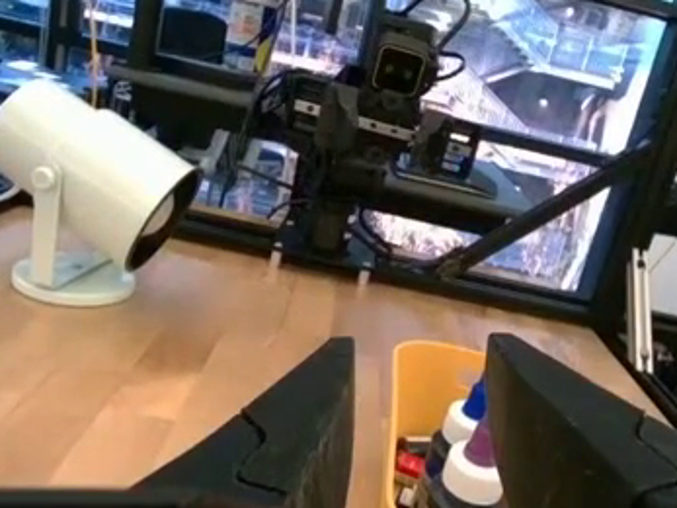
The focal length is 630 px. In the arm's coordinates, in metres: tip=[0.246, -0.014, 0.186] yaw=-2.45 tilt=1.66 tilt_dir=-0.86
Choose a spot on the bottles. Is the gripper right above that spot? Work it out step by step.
Bottles: at (459, 465)
Where the gripper would land: below the picture
Error right in the picture ≈ 0.054 m
Error up in the picture ≈ 0.138 m
Picture right, in the arm's axes = (cos(yaw), sin(yaw)) = (cos(-2.45), sin(-2.45)) = (-0.770, -0.638)
Picture up, in the arm's axes = (-sin(yaw), cos(yaw)) = (0.638, -0.770)
Move = error right · picture right + error up · picture up = 0.054 · (-0.770, -0.638) + 0.138 · (0.638, -0.770) = (0.046, -0.141) m
New position = tip + move = (0.246, -0.014) + (0.046, -0.141) = (0.292, -0.155) m
Length of the move = √(0.046² + (-0.141)²) = 0.148 m
Lined up (within 0.02 m)? 0.148 ≥ 0.02, so no
